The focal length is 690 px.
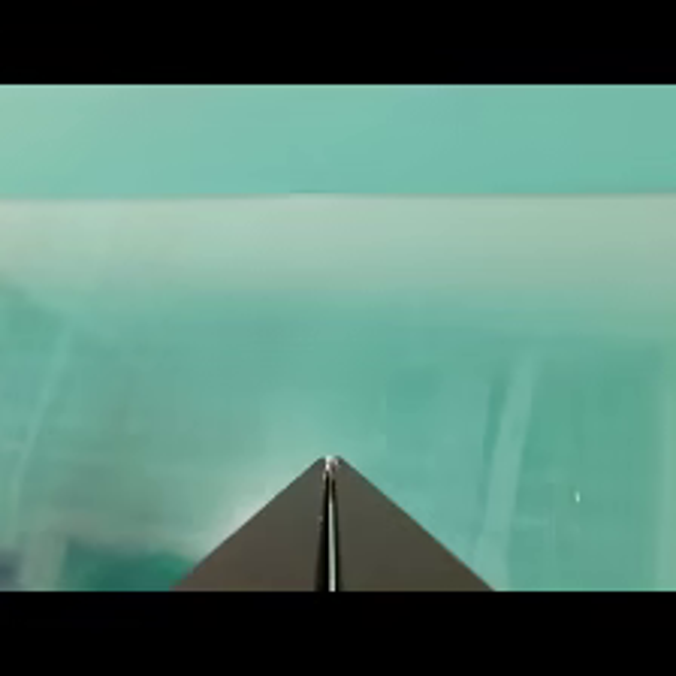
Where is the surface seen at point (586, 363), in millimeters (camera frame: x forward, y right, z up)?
(510, 216, 9)

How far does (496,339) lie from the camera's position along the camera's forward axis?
0.535 meters

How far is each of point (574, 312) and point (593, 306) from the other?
0.044 ft

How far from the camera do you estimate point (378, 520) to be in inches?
5.04

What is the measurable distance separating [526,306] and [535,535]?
0.173 meters

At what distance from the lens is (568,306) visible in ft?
1.722

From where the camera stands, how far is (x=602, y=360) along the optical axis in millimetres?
508

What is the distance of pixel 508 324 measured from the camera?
1.755 feet

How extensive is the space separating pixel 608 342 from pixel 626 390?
38 millimetres

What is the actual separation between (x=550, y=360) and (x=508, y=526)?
0.128 m

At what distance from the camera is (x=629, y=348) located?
0.504 meters

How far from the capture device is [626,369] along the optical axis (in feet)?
1.644

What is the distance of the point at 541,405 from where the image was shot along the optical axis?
0.511 meters

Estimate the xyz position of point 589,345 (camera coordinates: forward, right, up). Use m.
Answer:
(0.513, 0.220, 0.022)

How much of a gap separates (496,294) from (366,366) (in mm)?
116

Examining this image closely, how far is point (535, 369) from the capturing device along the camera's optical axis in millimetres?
520

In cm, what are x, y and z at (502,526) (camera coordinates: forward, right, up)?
(49.3, 14.9, -10.8)

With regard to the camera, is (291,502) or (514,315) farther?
(514,315)

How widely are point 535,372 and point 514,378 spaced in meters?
0.016

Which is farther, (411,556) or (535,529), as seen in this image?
(535,529)

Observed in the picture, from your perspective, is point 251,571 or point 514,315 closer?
point 251,571
